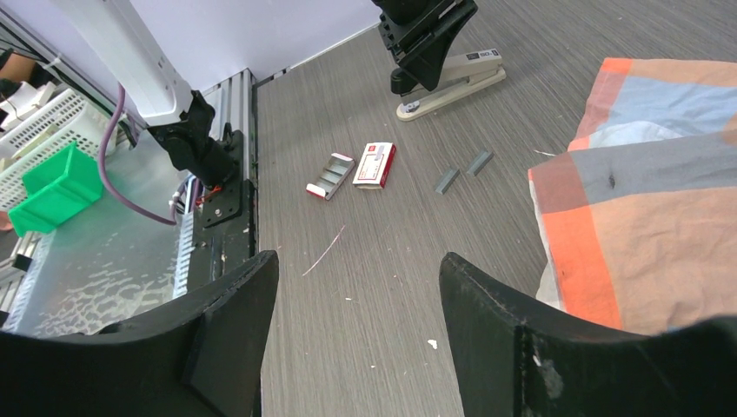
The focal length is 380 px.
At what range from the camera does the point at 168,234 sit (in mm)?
604

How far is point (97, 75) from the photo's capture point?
2.491ft

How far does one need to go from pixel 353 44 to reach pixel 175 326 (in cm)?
70.9

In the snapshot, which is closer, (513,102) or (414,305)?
(414,305)

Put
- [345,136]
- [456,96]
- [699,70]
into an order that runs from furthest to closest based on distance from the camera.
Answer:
[345,136], [456,96], [699,70]

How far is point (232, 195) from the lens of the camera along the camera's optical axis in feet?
1.900

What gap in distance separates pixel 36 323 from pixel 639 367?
0.824 metres

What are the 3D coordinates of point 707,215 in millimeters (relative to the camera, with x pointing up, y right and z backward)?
(-2, 247, -267)

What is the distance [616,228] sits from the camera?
274mm

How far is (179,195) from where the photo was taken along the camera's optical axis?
64.5cm

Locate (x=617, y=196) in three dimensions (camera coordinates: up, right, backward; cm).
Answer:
(1.2, 19.0, -28.0)

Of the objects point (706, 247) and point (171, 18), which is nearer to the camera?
point (706, 247)

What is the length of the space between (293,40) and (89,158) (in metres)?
0.496

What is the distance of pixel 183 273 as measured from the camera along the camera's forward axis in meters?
0.539

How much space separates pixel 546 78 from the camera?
47.1 centimetres

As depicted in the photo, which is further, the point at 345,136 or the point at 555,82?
the point at 345,136

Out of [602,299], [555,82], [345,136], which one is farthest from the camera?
[345,136]

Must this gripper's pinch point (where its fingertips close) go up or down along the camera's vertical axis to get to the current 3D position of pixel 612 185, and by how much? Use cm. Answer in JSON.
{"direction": "up", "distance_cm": 3.9}

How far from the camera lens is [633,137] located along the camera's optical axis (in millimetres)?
341

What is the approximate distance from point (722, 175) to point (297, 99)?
0.581 metres

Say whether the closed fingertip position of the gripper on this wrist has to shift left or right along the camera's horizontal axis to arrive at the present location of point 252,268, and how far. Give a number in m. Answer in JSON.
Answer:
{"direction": "left", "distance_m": 0.033}

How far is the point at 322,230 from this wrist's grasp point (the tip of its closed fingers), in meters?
0.339

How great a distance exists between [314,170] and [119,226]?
0.400 meters

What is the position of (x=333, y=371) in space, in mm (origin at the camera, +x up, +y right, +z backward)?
(-159, -31, -377)

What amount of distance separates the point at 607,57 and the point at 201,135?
20.61 inches

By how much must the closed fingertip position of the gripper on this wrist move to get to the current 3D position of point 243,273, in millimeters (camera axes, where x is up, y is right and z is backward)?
(0, -34, 34)

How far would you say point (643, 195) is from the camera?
27.3 cm
